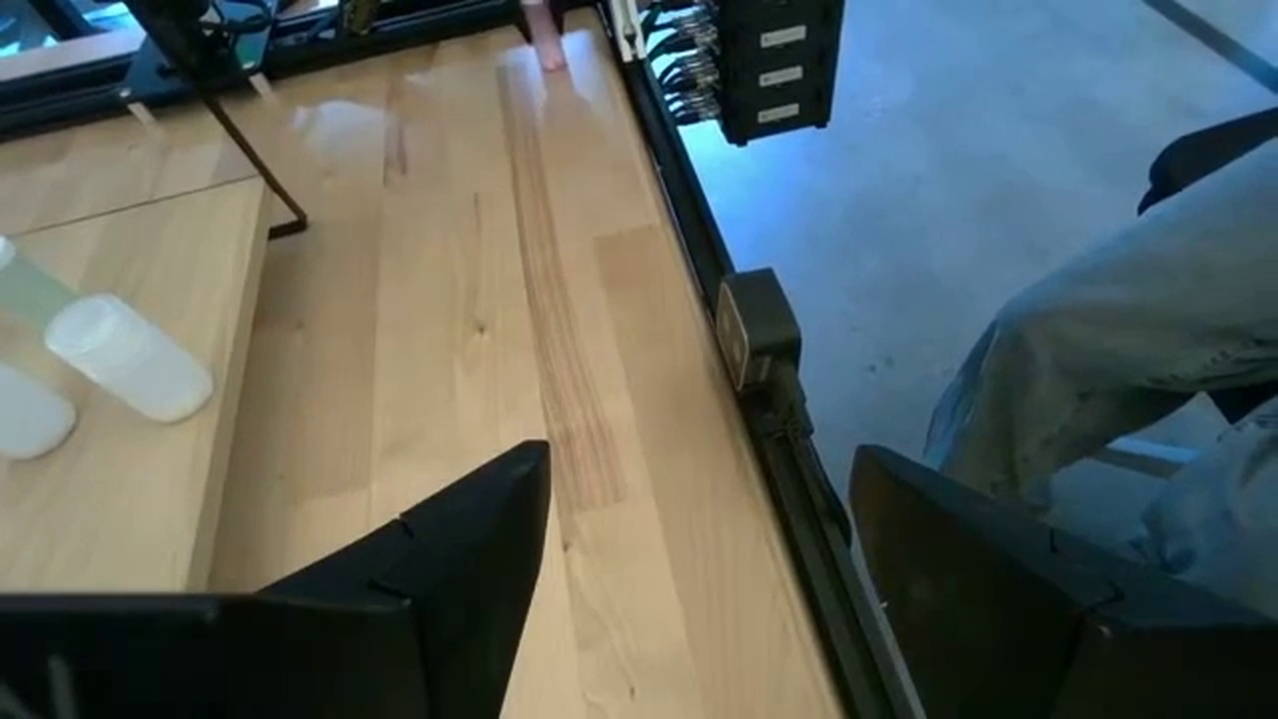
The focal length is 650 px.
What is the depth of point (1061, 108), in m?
1.621
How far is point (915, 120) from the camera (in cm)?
165.3
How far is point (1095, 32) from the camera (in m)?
1.789
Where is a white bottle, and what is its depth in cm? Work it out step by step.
Position in the image: (100, 336)
Opposite edges: (108, 390), (155, 325)
Size in pixels = √((155 - 108)² + (390 - 325)²) = 80 px
Physical size ≈ 3.5 cm
Distance from the camera = focal length × physical size / size in pixels = 650 × 3.5 / 80 = 28.4 cm
